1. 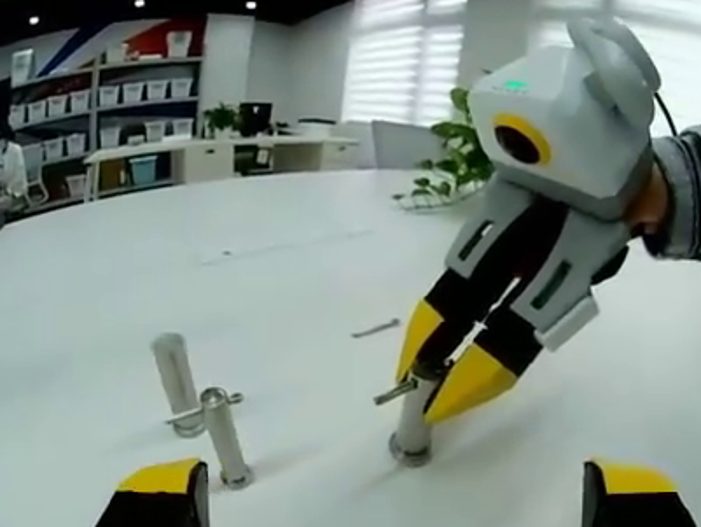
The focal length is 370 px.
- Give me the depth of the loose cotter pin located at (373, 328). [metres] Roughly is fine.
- 0.3 m.
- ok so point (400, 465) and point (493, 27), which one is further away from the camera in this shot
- Point (493, 27).
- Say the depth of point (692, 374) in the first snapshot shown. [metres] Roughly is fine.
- 0.3 m.
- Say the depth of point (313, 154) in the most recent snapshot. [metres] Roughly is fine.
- 3.3 m.
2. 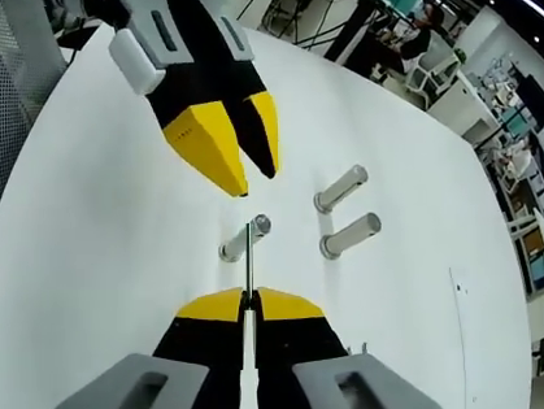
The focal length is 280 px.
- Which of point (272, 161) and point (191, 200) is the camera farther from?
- Point (191, 200).
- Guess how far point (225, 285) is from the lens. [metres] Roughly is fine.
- 0.2 m.
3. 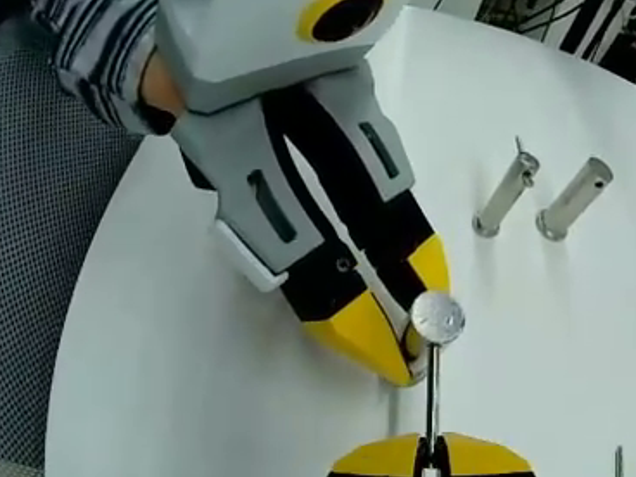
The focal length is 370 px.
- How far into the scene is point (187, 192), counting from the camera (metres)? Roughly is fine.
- 0.2 m.
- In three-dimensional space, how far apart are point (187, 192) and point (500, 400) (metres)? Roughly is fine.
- 0.2 m.
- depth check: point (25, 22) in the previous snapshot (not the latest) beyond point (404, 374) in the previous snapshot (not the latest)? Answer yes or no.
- No.
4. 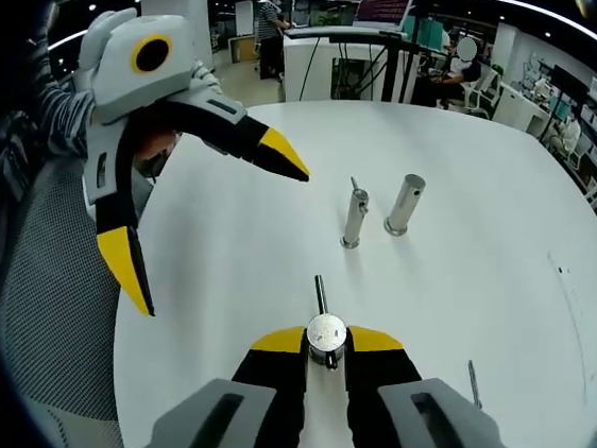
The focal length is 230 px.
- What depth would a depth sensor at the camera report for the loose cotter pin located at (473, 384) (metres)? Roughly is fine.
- 0.1 m.
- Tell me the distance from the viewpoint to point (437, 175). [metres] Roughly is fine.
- 0.3 m.
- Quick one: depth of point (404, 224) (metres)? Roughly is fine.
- 0.2 m.
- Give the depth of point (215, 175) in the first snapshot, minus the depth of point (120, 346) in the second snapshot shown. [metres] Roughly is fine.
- 2.5 m.
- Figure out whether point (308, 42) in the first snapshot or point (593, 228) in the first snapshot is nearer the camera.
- Point (593, 228) in the first snapshot.
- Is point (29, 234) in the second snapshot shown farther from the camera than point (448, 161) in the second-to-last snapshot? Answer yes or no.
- No.
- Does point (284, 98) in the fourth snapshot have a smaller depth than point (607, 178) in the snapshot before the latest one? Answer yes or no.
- No.
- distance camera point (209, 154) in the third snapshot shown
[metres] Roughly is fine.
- 0.1 m.
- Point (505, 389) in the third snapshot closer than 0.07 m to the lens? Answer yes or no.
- No.
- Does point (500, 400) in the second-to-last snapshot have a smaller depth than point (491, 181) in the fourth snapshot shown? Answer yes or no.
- Yes.
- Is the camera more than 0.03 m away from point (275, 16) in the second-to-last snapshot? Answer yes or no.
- Yes.
